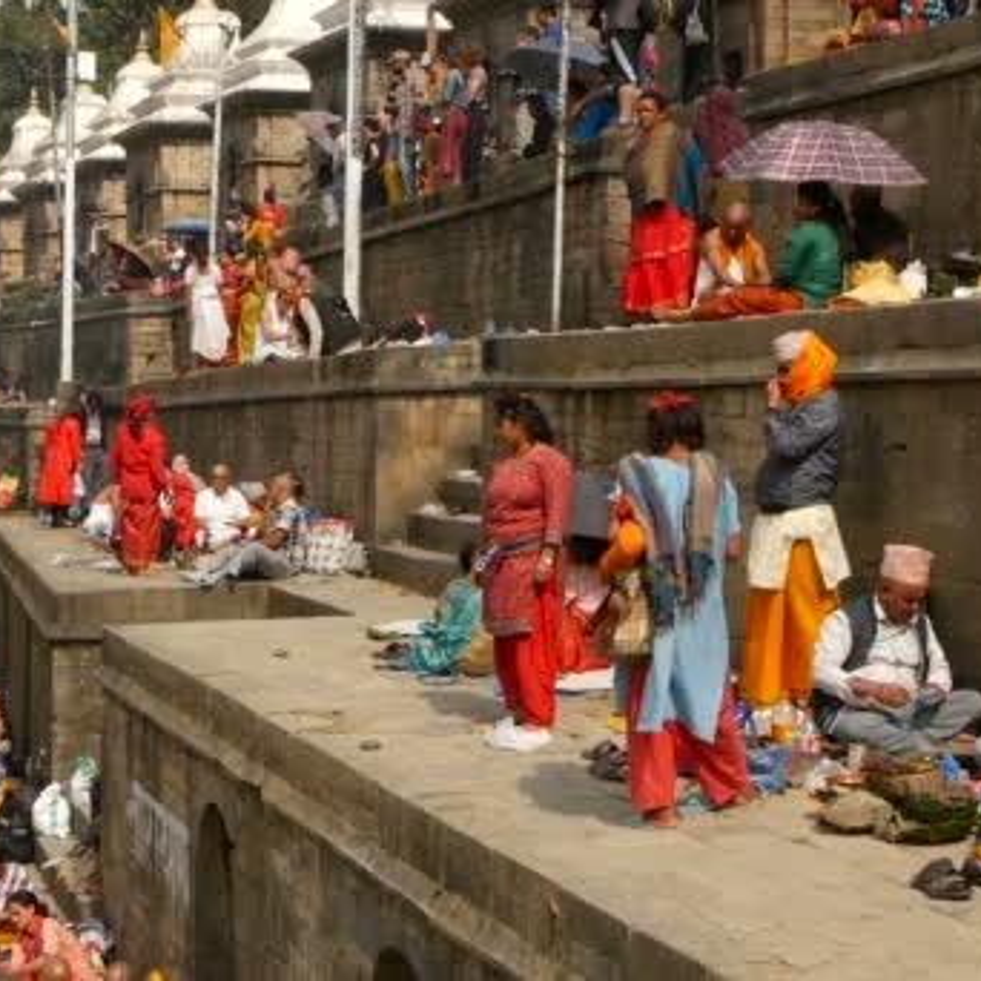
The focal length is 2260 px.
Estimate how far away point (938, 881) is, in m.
6.641
